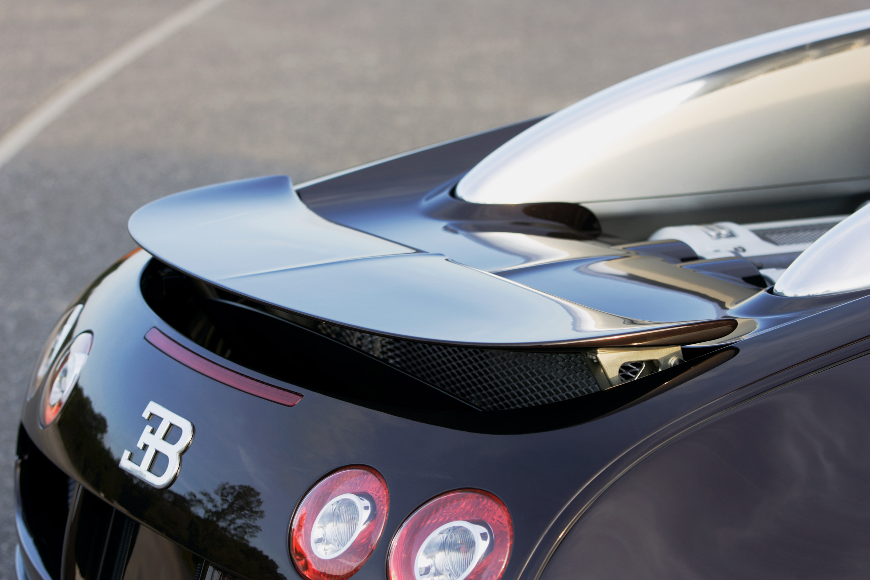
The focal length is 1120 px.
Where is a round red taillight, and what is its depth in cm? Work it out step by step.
Position in the image: (64, 376)
Edges: (42, 424), (86, 332)
Apparent span = √((86 - 42)² + (424 - 332)²) = 102 px
True span ≈ 16.2 cm
Distance from the camera = focal length · true span / apparent span = 1120 · 16.2 / 102 = 177.9 cm
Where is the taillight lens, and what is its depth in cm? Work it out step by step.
Position in the image: (53, 347)
Edges: (27, 399), (76, 304)
Apparent span = √((76 - 27)² + (399 - 304)²) = 107 px
True span ≈ 18.4 cm
Distance from the camera = focal length · true span / apparent span = 1120 · 18.4 / 107 = 192.6 cm
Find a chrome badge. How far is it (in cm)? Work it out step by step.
Position in the image: (159, 446)
Edges: (146, 481), (172, 412)
Apparent span = √((172 - 146)² + (481 - 412)²) = 74 px
True span ≈ 10.0 cm
Distance from the camera = focal length · true span / apparent span = 1120 · 10.0 / 74 = 151.4 cm
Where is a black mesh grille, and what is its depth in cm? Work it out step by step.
Position in the image: (478, 369)
Edges: (317, 328), (598, 388)
Apparent span = √((598 - 317)² + (388 - 328)²) = 287 px
True span ≈ 38.9 cm
Distance from the camera = focal length · true span / apparent span = 1120 · 38.9 / 287 = 151.8 cm
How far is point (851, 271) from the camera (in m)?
1.50
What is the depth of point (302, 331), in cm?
167.7
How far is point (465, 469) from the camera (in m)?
1.39
